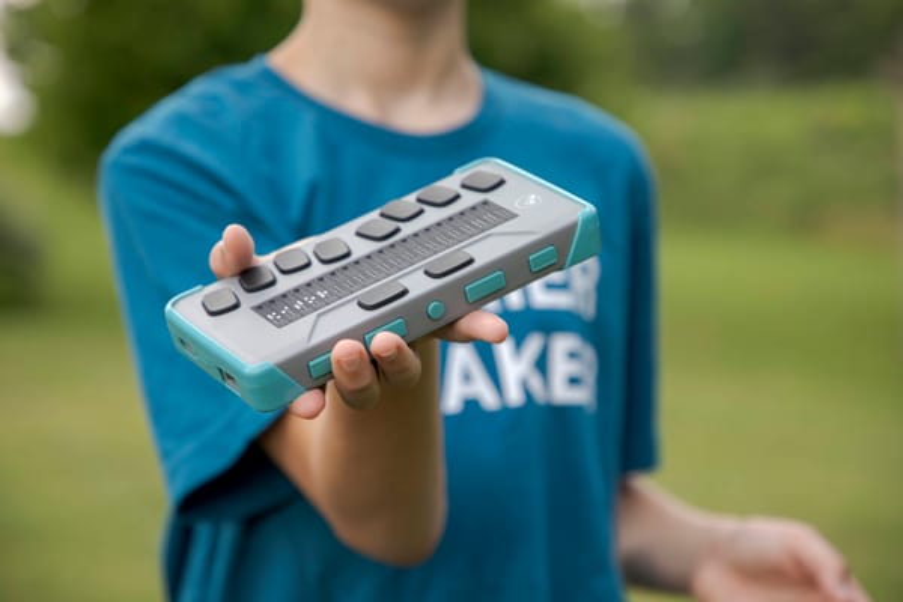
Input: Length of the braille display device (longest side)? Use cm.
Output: 16.0
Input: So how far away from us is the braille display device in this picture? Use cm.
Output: 70.8
